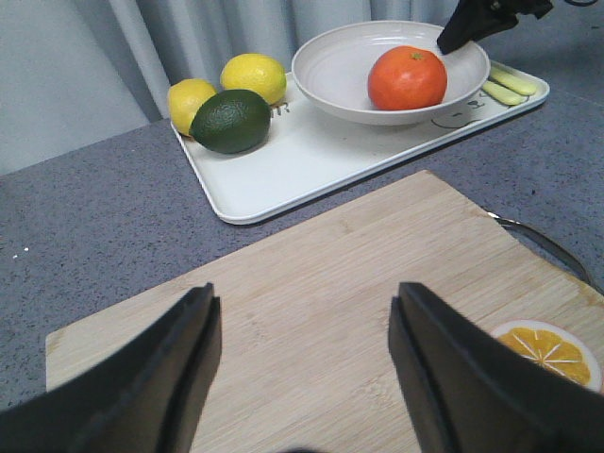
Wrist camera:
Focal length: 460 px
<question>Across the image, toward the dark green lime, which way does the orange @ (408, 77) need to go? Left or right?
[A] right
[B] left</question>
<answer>B</answer>
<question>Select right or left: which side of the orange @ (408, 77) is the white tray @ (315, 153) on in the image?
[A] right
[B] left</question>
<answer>B</answer>
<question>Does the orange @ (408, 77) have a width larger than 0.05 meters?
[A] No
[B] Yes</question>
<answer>B</answer>
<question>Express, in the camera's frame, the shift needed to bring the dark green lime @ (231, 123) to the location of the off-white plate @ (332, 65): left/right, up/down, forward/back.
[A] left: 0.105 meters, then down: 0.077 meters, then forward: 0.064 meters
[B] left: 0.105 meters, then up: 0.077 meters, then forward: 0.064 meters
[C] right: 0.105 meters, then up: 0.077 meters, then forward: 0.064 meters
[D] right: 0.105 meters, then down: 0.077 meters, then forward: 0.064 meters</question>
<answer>C</answer>
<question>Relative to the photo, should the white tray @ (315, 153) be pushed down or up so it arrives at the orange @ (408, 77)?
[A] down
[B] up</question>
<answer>B</answer>
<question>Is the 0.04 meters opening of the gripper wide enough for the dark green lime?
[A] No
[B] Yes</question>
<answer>A</answer>
